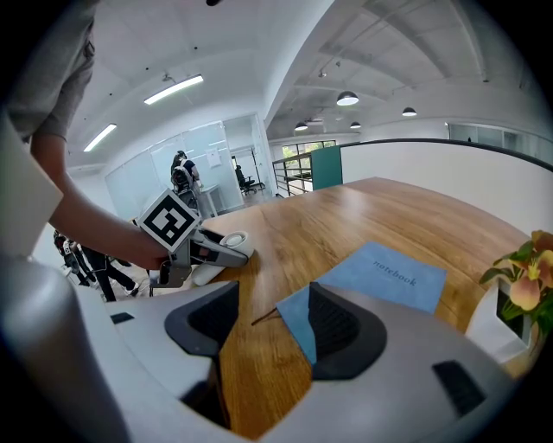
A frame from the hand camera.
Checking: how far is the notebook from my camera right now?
14.2 cm.
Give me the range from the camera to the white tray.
I can't find the white tray in this picture.
